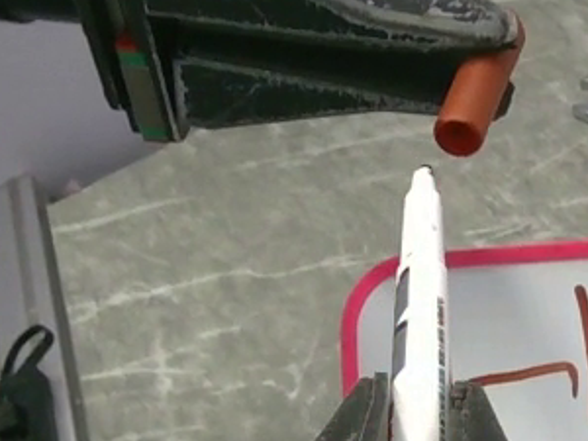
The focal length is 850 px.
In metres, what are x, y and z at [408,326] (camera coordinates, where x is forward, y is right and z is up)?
(0.148, 0.020, -0.019)

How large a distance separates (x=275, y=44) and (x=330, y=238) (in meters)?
0.35

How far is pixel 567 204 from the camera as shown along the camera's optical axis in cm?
49.4

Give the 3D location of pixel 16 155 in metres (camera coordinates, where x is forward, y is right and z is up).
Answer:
(0.696, -0.203, 0.046)

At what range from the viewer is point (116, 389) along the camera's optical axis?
534 mm

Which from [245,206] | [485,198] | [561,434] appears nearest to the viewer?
[561,434]

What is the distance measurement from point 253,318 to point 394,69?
1.135ft

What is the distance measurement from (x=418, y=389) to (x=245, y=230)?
454 mm

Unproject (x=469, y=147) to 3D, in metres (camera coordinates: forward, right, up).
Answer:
(0.180, 0.038, 0.016)

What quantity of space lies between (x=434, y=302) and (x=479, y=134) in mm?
45

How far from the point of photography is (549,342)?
25.8cm

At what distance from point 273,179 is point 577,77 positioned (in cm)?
21.9

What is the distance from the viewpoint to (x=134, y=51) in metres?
0.21

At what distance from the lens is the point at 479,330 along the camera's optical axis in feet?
0.88

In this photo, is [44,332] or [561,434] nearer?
[561,434]

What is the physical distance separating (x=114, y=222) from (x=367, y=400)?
52.7 centimetres

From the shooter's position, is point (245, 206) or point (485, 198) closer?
point (485, 198)

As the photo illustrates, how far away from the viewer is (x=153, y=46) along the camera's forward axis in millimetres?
210

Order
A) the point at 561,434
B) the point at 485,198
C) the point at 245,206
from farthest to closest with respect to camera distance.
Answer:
1. the point at 245,206
2. the point at 485,198
3. the point at 561,434

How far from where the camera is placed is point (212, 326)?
0.54 metres

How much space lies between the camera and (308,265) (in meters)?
0.54

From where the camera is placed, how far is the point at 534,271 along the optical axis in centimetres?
26.3
